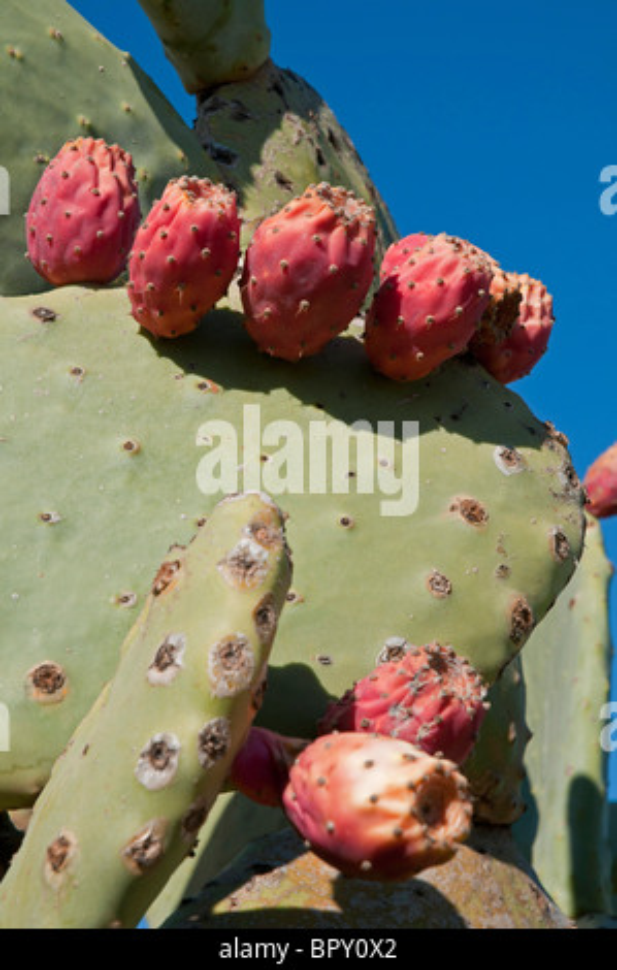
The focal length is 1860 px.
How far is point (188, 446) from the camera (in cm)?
87.6
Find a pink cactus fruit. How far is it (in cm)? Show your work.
Position in the image: (376, 805)
Edge pixels: (287, 785), (469, 828)
Apparent size = sqrt((469 - 287)^2 + (828 - 785)^2) = 187 px
Actual size: about 7.0 cm
Depth = focal length * actual size / apparent size = 1860 * 7.0 / 187 = 69.6 cm
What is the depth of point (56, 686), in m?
0.808
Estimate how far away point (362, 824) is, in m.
0.694
